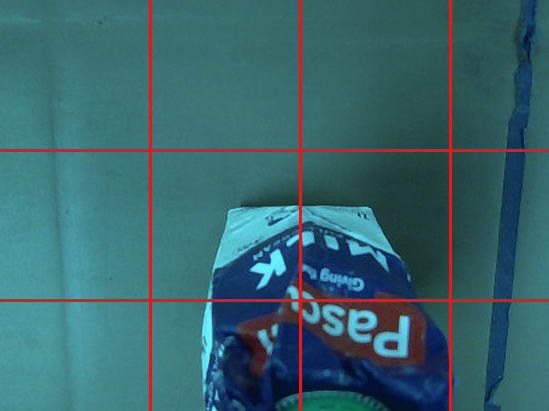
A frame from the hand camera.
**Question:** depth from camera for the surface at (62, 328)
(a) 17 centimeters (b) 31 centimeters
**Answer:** b

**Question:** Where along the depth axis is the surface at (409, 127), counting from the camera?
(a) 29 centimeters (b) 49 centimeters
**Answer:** a

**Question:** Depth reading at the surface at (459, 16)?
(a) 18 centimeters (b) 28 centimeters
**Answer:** b

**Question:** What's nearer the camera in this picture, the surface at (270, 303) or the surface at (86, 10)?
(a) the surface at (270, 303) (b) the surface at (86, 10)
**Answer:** a

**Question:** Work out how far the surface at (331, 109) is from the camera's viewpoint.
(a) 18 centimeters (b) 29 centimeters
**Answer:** b

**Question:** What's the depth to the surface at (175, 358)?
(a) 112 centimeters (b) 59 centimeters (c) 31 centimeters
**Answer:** c

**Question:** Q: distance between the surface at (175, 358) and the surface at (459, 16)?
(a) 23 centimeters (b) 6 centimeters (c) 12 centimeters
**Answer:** a

